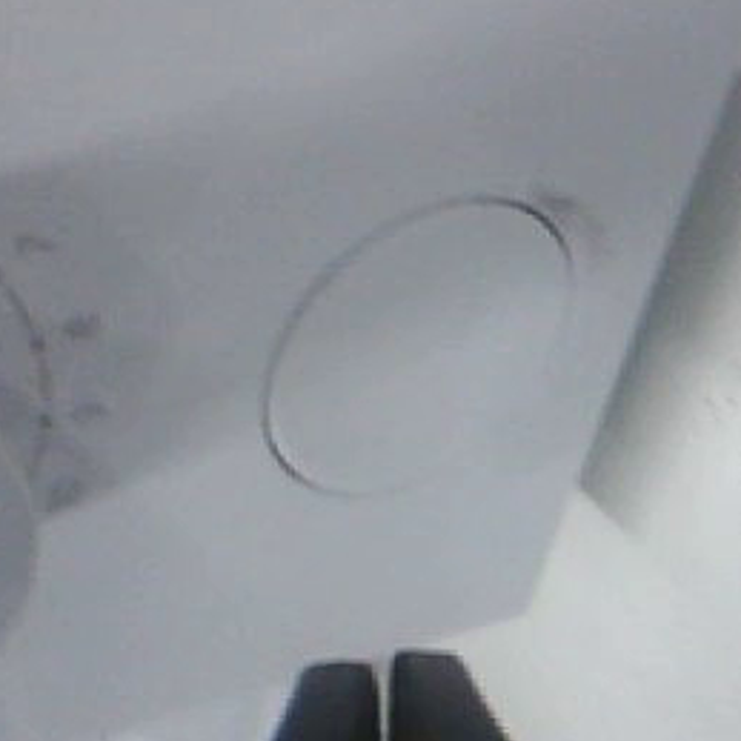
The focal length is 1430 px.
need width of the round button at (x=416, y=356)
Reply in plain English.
I'd put it at 30 millimeters.

